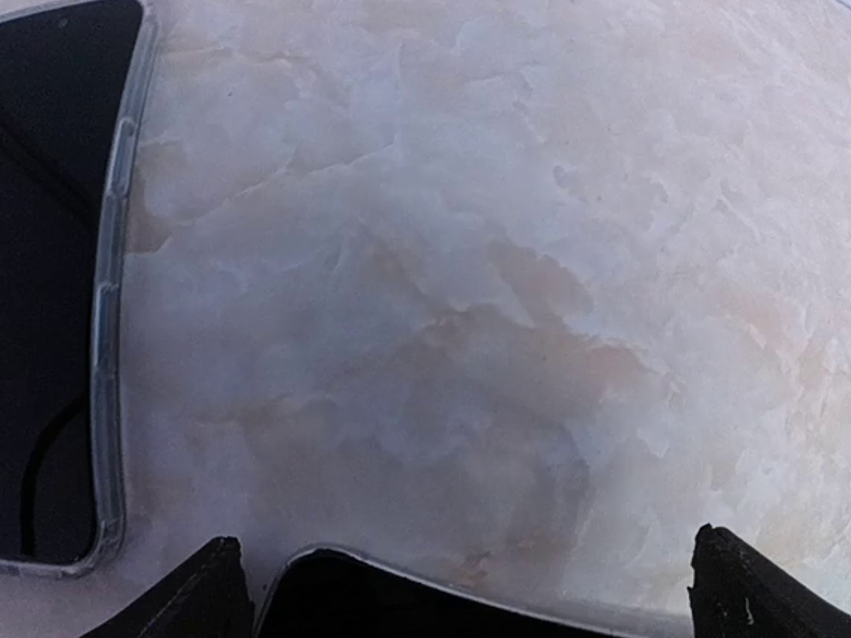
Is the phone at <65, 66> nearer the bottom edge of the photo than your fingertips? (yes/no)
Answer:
No.
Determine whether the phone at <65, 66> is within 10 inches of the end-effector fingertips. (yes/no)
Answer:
Yes.
